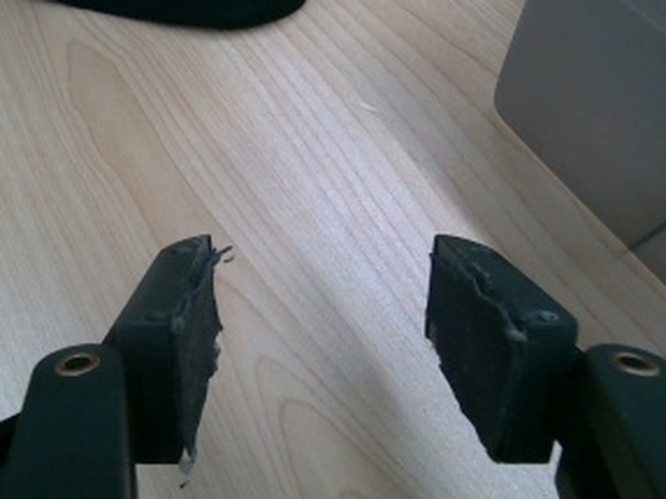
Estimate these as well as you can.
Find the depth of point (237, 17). Roughly 8.0 inches.
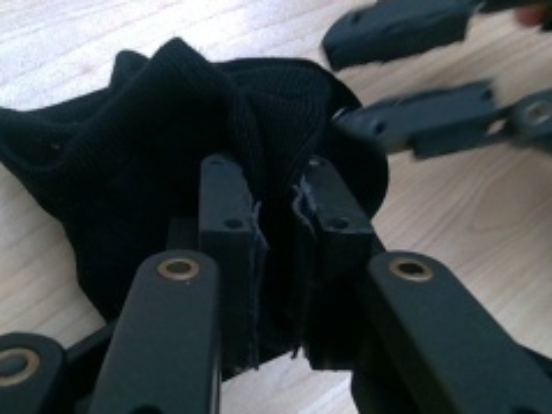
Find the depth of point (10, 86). Roughly 5.1 inches.
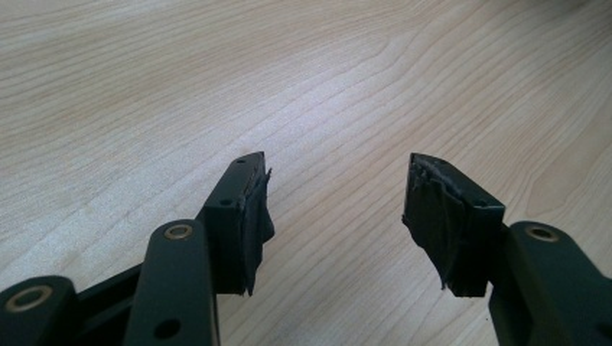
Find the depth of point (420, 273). Roughly 6.0 inches.
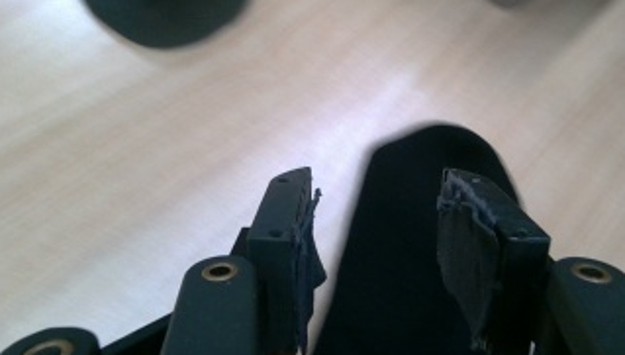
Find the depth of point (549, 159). Roughly 7.5 inches.
